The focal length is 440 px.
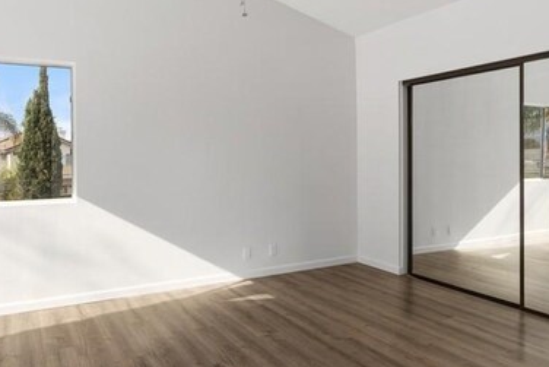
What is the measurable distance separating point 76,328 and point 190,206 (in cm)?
155

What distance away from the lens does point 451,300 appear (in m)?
4.34

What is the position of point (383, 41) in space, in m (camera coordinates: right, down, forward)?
(1.19, -1.61, 5.12)

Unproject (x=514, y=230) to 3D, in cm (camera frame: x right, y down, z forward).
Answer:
(209, 40, 429)

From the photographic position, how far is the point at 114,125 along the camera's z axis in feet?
13.0

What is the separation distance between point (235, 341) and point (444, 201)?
9.34 feet

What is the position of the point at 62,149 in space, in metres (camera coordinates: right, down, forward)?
(-1.95, -0.31, 3.82)

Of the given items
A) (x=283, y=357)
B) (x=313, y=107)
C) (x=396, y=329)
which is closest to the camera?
(x=283, y=357)

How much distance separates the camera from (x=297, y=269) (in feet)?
16.9

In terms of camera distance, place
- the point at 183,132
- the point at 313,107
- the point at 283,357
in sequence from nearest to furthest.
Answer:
the point at 283,357 < the point at 183,132 < the point at 313,107

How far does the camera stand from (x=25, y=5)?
3.50m

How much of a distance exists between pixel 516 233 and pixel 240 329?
260cm

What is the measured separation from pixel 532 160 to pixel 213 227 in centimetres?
292

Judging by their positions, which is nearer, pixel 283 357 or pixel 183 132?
pixel 283 357

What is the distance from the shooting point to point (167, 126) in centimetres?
423

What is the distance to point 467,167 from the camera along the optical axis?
15.7 ft

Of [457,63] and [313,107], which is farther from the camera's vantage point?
[313,107]

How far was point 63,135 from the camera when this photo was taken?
3818mm

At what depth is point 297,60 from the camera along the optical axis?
198 inches

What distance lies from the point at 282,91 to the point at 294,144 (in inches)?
23.7

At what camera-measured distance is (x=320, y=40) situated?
5.19 metres

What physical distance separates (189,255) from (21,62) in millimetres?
2400
